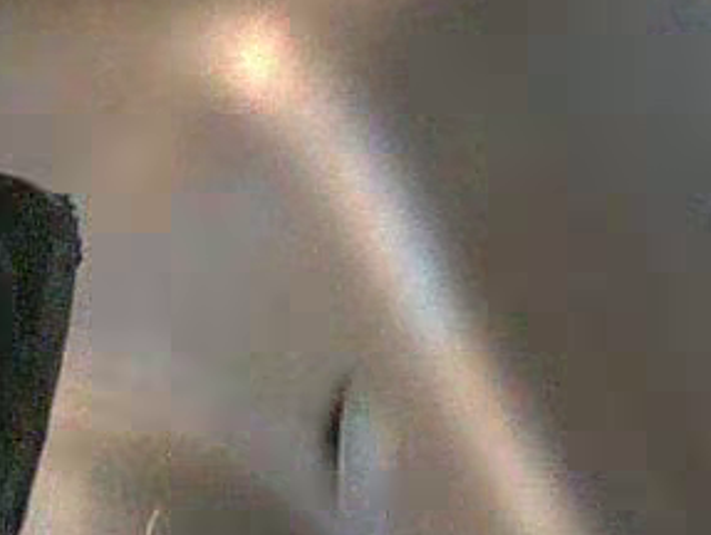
how far is it pixel x=305, y=397 to pixel x=551, y=432
[cm] -> My estimate is 7.1 centimeters.
distance from camera to pixel x=348, y=286 in cm? -> Approximately 28.0 centimeters.
I'd like the distance from the camera to pixel x=333, y=231. [cm] -> Pixel x=333, y=231 sits about 27.9 centimeters away.
For this image, is pixel x=551, y=432 less than 40 centimeters away from the camera? (yes/no) -> Yes
What's the depth of pixel x=362, y=162 in this frame in cm? -> 27.7 centimeters from the camera.
How far away from the viewer does pixel x=432, y=30 sit in cm? -> It's about 25.1 centimeters away.
Please report the distance between the lens and pixel x=300, y=286. [cm] -> It's about 27.3 centimeters away.
